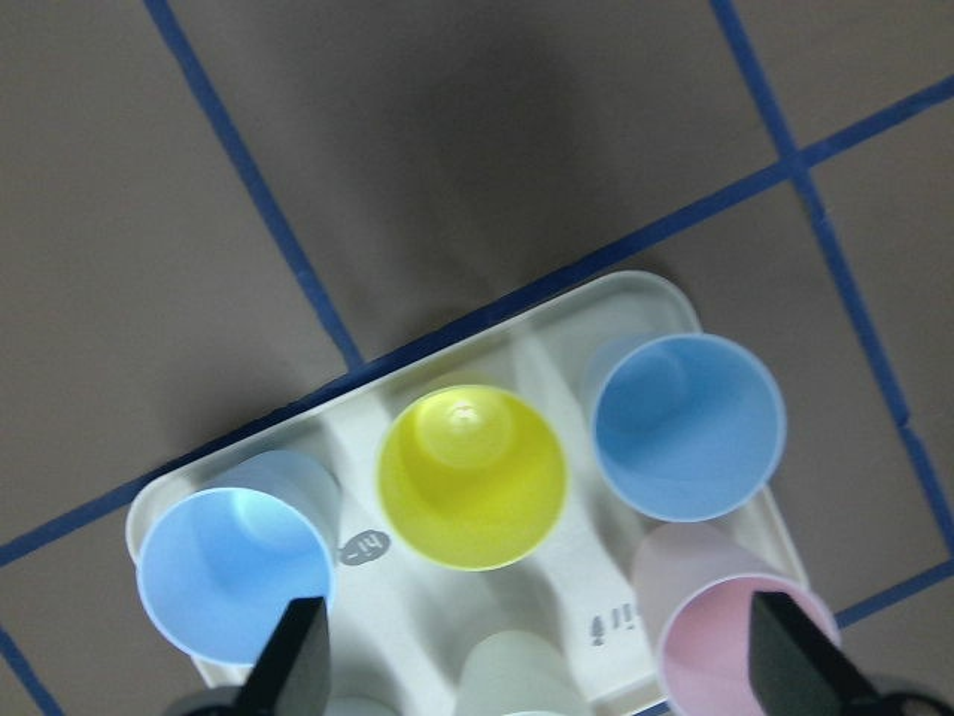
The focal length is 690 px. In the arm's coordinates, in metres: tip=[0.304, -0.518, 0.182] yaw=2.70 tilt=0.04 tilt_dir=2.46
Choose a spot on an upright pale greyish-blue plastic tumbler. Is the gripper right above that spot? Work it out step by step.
Upright pale greyish-blue plastic tumbler: at (689, 425)
Going straight down, the gripper lands at: (496, 438)
Gap right in the picture ≈ 0.089 m
Gap up in the picture ≈ 0.007 m
Picture right, in the arm's axes = (cos(yaw), sin(yaw)) = (cos(2.70), sin(2.70)) = (-0.904, 0.427)
Picture up, in the arm's axes = (-sin(yaw), cos(yaw)) = (-0.427, -0.904)
Move = gap right × picture right + gap up × picture up = 0.089 × (-0.904, 0.427) + 0.007 × (-0.427, -0.904) = (-0.083, 0.032) m
Target = tip + move = (0.304, -0.518) + (-0.083, 0.032) = (0.221, -0.486) m
Distance to move = √((-0.083)² + 0.032²) = 0.089 m
Lined up (within 0.02 m)? 0.089 ≥ 0.02, so no
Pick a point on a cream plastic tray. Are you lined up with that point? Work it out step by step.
Cream plastic tray: at (656, 306)
Going straight down, the gripper lands at: (496, 438)
Gap right in the picture ≈ 0.081 m
Gap up in the picture ≈ 0.060 m
Picture right, in the arm's axes = (cos(yaw), sin(yaw)) = (cos(2.70), sin(2.70)) = (-0.904, 0.427)
Picture up, in the arm's axes = (-sin(yaw), cos(yaw)) = (-0.427, -0.904)
Move = gap right × picture right + gap up × picture up = 0.081 × (-0.904, 0.427) + 0.060 × (-0.427, -0.904) = (-0.099, -0.020) m
Target = tip + move = (0.304, -0.518) + (-0.099, -0.020) = (0.205, -0.538) m
Distance to move = √((-0.099)² + (-0.020)²) = 0.101 m
Lined up (within 0.02 m)? 0.101 ≥ 0.02, so no
